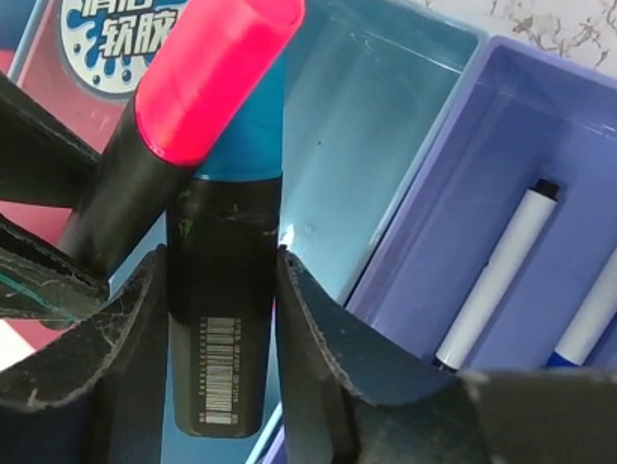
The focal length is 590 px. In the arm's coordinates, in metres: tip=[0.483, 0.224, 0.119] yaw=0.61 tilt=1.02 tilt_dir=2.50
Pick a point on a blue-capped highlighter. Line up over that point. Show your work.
Blue-capped highlighter: at (234, 214)
Where the gripper would land: (224, 267)
Gap right in the picture: about 0.013 m
Gap up in the picture: about 0.013 m
Picture right, in the arm's axes = (cos(yaw), sin(yaw)) = (cos(0.61), sin(0.61)) = (0.820, 0.573)
Picture up, in the arm's axes = (-sin(yaw), cos(yaw)) = (-0.573, 0.820)
Move = gap right * picture right + gap up * picture up = 0.013 * (0.820, 0.573) + 0.013 * (-0.573, 0.820) = (0.003, 0.018) m
Goal = tip + move = (0.483, 0.224) + (0.003, 0.018) = (0.486, 0.242) m
Length of the move = sqrt(0.003^2 + 0.018^2) = 0.018 m
Lined up before moving (within 0.02 m)? 0.018 < 0.02, so yes
